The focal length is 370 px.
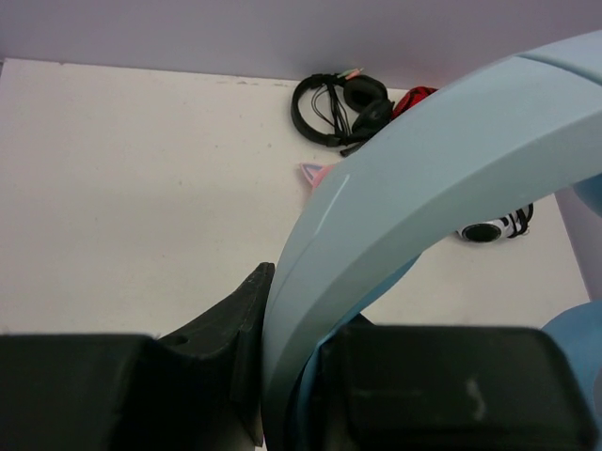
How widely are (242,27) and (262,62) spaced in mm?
85

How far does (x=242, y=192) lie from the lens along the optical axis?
2.138 ft

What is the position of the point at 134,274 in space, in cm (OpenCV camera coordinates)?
(-26.3, 6.9, 56.7)

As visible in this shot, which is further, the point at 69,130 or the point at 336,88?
the point at 336,88

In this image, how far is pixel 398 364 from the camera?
34 mm

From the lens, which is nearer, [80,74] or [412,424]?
[412,424]

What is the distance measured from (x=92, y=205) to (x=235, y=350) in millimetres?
622

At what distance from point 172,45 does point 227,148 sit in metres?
0.206

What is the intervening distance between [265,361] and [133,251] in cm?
56.2

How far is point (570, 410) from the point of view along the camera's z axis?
0.100 feet

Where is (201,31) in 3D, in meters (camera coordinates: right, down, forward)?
(-0.176, -0.345, 0.630)

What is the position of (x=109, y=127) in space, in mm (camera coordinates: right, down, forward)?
(-341, -181, 640)

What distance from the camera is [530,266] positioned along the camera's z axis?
2.385ft

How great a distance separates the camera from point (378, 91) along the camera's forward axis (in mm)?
709

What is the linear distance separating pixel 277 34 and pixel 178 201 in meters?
0.344

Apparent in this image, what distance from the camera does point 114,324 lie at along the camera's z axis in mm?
537

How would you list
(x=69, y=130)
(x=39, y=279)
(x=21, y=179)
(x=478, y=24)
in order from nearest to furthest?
1. (x=39, y=279)
2. (x=21, y=179)
3. (x=69, y=130)
4. (x=478, y=24)

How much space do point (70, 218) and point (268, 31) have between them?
1.498 ft

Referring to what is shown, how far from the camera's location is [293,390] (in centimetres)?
7.8

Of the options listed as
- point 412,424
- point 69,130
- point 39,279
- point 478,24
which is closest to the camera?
point 412,424

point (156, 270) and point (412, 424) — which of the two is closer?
point (412, 424)

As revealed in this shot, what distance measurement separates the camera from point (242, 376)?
0.208ft

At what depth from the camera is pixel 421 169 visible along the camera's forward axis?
60 mm
